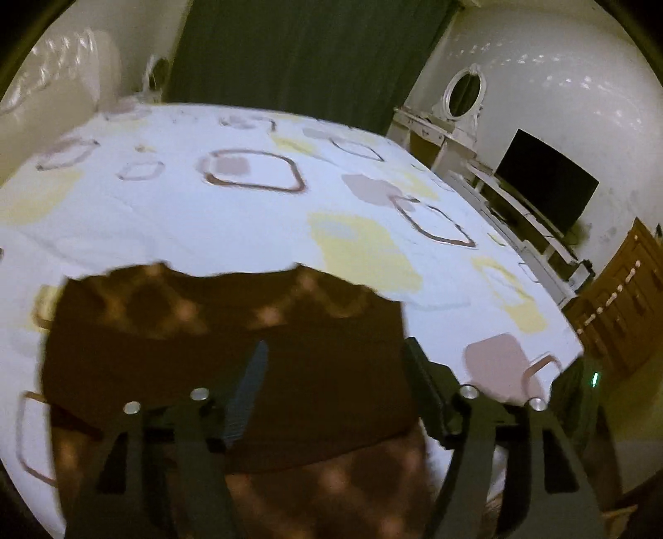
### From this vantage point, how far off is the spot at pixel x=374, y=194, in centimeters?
Its depth is about 67.2 cm.

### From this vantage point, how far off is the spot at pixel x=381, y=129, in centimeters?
Its depth is about 274.9 cm.

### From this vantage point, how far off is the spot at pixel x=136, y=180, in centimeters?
Its depth is about 40.1 cm.

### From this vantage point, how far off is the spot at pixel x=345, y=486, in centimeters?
Its depth is about 17.1 cm.

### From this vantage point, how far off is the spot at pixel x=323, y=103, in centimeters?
Its depth is about 234.8 cm.

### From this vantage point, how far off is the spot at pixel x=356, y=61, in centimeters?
Its depth is about 203.1 cm.

